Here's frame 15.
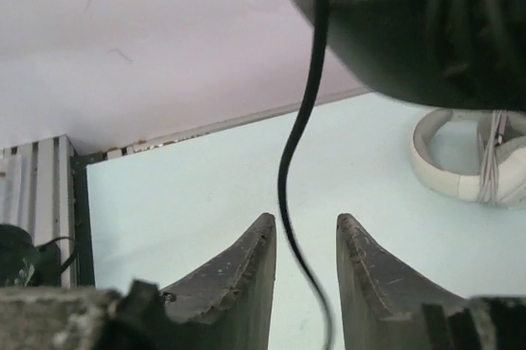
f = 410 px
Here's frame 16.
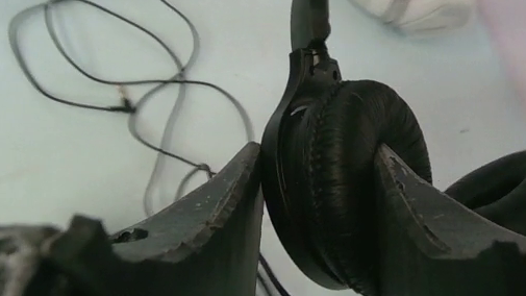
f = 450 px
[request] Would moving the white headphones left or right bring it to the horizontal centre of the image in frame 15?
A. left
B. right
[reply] A
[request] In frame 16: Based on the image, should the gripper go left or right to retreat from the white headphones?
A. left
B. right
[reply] A
